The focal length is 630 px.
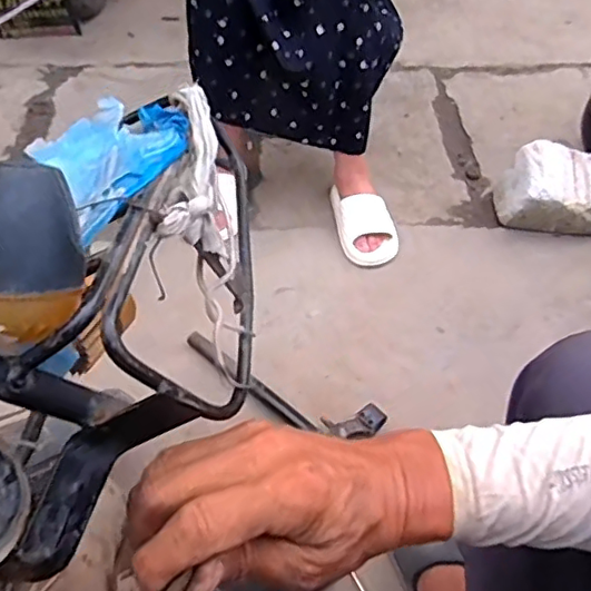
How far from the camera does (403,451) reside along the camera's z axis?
350 millimetres

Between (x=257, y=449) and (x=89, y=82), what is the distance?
1.547 meters

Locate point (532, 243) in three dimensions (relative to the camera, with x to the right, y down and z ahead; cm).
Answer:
(48.4, -10.8, 126.4)

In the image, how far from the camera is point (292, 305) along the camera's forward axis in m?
1.156

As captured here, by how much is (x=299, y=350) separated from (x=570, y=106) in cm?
102.7

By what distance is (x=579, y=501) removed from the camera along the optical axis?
0.326 metres

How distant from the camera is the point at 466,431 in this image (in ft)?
1.188

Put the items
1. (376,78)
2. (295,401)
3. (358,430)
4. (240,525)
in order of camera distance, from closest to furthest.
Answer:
1. (240,525)
2. (358,430)
3. (295,401)
4. (376,78)

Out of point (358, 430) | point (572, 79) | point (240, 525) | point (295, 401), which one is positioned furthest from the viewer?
point (572, 79)

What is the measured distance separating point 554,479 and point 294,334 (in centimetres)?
80.3

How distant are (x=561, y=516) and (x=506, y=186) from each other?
3.538 feet

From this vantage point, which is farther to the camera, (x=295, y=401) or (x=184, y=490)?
(x=295, y=401)

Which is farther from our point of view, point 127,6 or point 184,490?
point 127,6

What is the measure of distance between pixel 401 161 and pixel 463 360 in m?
0.576

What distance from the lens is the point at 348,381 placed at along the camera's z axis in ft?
3.508

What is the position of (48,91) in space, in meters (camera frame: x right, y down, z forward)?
(-0.624, -0.520, 1.620)

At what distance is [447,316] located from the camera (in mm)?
1140

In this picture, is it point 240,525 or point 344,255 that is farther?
point 344,255

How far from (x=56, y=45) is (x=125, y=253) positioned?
172.0 centimetres

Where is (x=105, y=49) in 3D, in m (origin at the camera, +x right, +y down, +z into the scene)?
(-0.516, -0.674, 1.726)

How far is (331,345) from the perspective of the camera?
1112 mm

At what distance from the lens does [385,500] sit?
0.326 m

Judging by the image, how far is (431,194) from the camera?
54.86 inches
